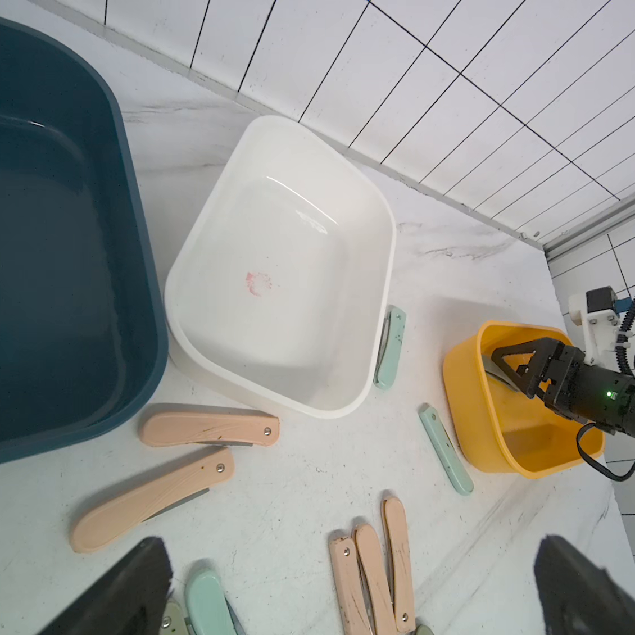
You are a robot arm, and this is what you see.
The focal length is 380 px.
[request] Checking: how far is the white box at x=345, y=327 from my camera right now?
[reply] 372 millimetres
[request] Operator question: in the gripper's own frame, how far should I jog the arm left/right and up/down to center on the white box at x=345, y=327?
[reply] right 2 millimetres and down 71 millimetres
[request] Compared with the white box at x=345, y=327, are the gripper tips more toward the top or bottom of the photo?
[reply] bottom
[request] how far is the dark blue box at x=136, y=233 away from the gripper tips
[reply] 219 millimetres
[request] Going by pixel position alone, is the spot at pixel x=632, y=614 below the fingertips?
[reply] yes
